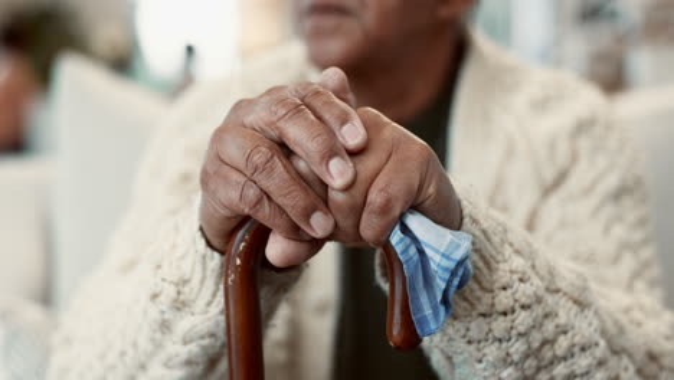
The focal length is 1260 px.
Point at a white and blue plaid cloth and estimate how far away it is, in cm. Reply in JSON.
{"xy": [431, 268], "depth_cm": 93.5}
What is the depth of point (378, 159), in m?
0.937
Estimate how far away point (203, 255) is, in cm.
102.4
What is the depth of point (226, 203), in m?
0.966
